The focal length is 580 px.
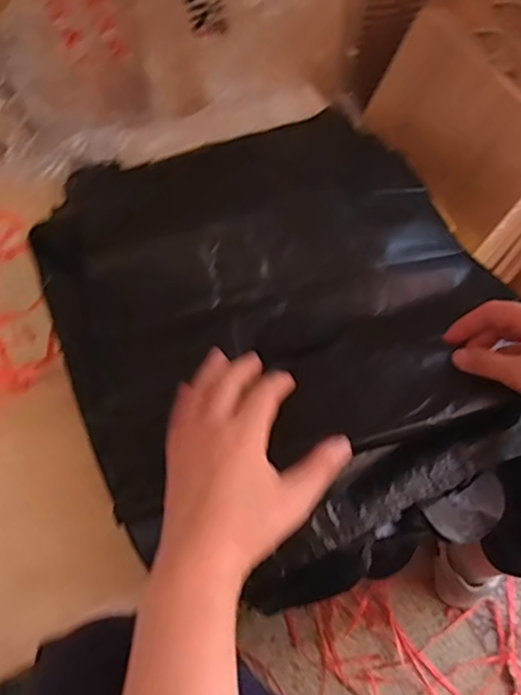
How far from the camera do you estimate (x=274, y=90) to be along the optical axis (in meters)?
0.70

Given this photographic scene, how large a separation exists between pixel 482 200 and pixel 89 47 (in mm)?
444

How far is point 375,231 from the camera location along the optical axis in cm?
52.6

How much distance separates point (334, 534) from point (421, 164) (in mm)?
487

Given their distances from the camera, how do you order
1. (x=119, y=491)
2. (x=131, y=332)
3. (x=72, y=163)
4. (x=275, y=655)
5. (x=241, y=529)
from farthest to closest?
1. (x=275, y=655)
2. (x=72, y=163)
3. (x=131, y=332)
4. (x=119, y=491)
5. (x=241, y=529)

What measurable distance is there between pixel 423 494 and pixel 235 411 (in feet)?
0.49

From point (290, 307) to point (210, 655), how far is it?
28.6 centimetres

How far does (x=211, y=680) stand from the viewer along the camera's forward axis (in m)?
0.30

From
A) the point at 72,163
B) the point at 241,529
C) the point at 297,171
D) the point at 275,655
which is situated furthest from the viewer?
the point at 275,655

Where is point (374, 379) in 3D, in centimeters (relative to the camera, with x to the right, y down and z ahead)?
(9.1, 2.6, 46.0)

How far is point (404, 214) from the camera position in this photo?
536 mm

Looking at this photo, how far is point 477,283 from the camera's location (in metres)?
0.52

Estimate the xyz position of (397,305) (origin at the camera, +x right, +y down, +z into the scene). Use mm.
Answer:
(117, -36, 497)

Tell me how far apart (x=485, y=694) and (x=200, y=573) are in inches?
24.45

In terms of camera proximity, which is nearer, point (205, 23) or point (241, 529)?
point (241, 529)

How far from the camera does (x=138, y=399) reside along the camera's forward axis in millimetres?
472

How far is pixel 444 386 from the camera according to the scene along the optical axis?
451 mm

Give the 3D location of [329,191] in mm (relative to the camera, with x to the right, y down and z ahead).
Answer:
(65, -145, 548)

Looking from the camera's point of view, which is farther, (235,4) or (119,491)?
(235,4)

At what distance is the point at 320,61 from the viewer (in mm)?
698

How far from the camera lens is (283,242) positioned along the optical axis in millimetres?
519

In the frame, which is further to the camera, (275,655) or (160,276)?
(275,655)

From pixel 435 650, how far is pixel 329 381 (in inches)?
20.49
